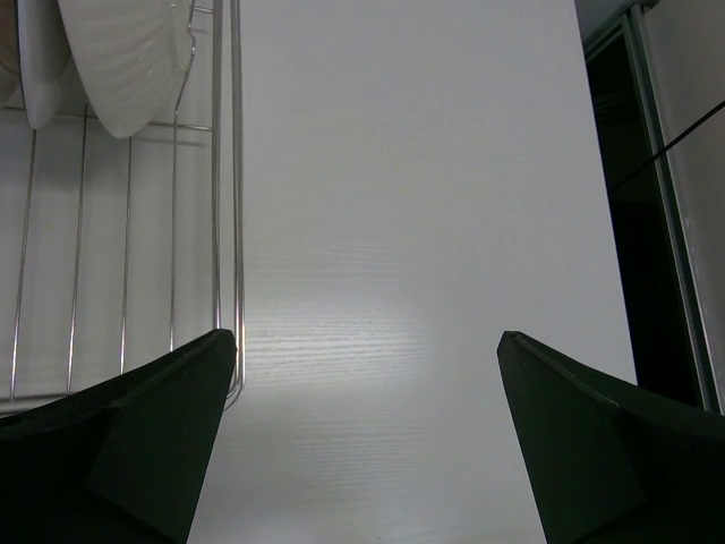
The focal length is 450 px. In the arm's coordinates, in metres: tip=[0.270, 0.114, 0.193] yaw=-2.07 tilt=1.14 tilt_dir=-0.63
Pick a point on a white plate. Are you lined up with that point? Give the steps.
White plate: pixel (131, 45)
Going straight down, the gripper lands at: (288, 375)
Error right in the image ≈ -0.103 m
Error up in the image ≈ 0.156 m
Image right, in the arm's axes = (cos(yaw), sin(yaw)) = (cos(-2.07), sin(-2.07)) = (-0.479, -0.878)
Image up, in the arm's axes = (-sin(yaw), cos(yaw)) = (0.878, -0.479)
Move = error right × image right + error up × image up = -0.103 × (-0.479, -0.878) + 0.156 × (0.878, -0.479) = (0.186, 0.016) m
New position = tip + move = (0.270, 0.114) + (0.186, 0.016) = (0.456, 0.130) m
Distance to move = √(0.186² + 0.016²) = 0.187 m
Lined up (within 0.02 m)? 0.187 ≥ 0.02, so no
